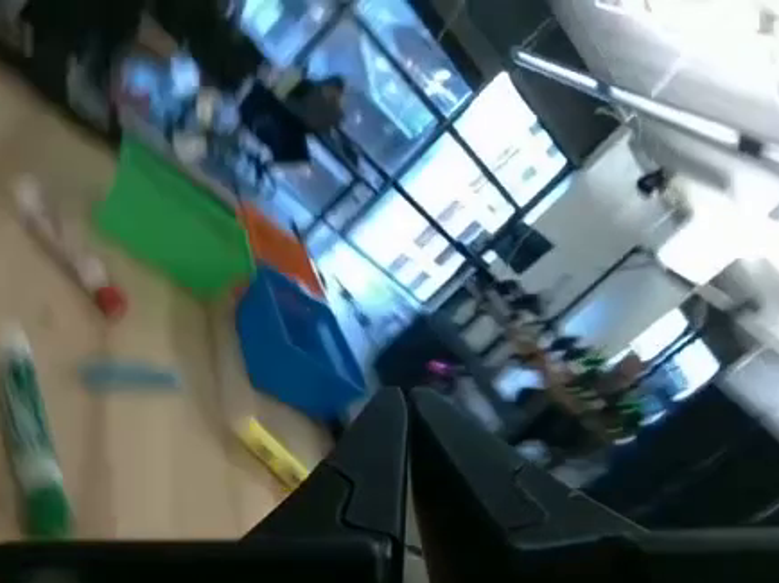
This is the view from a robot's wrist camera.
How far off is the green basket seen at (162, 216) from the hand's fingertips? ~44.9 cm.
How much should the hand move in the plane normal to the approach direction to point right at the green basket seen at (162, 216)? Left 18.3 cm, down 4.0 cm.
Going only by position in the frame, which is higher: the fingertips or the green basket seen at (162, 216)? The green basket seen at (162, 216).
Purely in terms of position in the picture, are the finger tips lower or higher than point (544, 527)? Higher.
